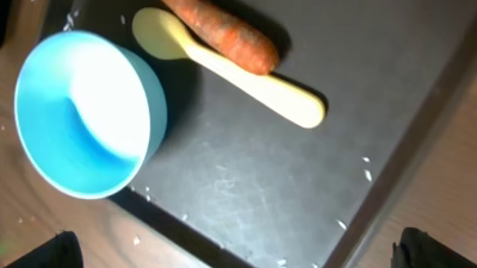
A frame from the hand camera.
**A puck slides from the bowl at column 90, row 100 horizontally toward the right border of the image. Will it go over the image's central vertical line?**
yes

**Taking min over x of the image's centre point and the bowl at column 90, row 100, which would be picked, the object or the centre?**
the object

